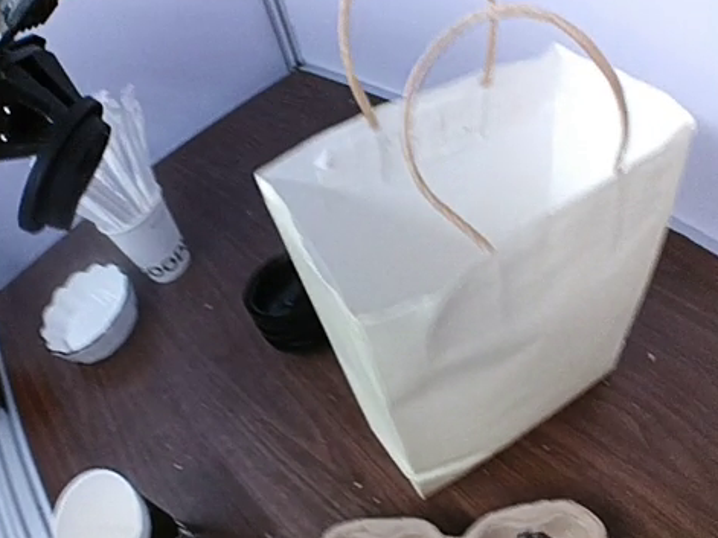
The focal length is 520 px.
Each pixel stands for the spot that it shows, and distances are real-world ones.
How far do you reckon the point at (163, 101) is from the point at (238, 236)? 38.6 centimeters
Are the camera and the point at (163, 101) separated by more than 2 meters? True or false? False
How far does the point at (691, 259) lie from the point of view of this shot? 48.1 centimeters
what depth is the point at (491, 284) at 21.9 centimeters
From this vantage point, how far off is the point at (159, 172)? 80.7 centimeters
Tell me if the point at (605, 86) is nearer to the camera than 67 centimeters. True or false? True
